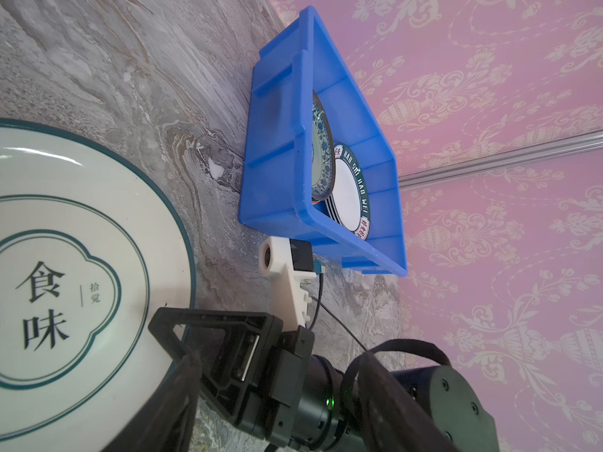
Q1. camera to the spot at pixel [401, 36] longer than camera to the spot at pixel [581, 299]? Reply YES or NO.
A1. NO

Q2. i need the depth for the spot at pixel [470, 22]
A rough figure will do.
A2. Roughly 47 cm.

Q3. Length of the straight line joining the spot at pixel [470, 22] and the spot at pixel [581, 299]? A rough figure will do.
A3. roughly 65 cm

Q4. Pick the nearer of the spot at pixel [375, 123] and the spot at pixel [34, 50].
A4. The spot at pixel [34, 50].

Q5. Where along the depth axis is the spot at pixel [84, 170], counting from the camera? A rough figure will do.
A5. About 15 cm from the camera.

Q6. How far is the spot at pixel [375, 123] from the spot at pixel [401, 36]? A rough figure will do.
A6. Best guess: 18 cm.

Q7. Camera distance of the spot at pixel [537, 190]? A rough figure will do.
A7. It's about 77 cm away.

